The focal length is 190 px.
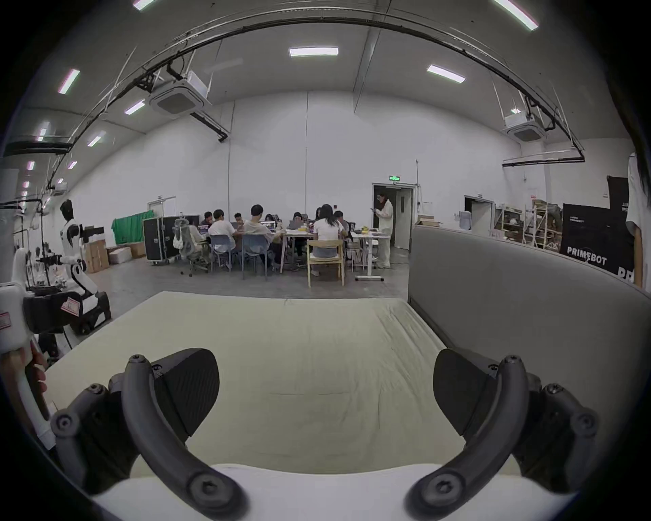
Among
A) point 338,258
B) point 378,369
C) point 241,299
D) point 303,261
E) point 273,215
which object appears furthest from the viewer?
point 273,215

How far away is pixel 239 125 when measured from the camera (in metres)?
5.015

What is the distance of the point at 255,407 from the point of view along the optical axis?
462 millimetres

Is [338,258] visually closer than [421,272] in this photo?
No

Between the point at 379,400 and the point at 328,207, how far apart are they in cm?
270.8

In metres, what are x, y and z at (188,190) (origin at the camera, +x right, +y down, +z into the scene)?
(-4.888, -2.521, 5.438)

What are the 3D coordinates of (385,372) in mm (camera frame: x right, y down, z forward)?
(224, 416, 621)

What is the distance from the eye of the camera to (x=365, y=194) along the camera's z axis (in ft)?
18.708

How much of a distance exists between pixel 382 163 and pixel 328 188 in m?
1.953

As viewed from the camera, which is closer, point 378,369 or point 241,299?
point 378,369

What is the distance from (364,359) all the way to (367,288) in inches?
86.86

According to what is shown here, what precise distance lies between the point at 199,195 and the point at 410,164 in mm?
7211

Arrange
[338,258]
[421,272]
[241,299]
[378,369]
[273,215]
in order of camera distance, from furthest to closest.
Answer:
[273,215]
[338,258]
[241,299]
[421,272]
[378,369]

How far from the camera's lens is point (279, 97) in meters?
4.832

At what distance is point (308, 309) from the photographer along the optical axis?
1.146 meters

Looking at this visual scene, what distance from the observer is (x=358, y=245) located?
373.9cm

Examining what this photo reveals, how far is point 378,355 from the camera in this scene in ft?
2.358

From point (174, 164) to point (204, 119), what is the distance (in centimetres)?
288.7

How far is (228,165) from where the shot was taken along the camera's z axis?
5.335 metres

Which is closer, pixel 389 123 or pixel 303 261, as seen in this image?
pixel 303 261

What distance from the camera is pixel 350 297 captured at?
8.418ft

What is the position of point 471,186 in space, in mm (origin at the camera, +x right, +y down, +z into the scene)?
(5565, -2835, 5639)

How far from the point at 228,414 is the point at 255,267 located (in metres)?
3.692
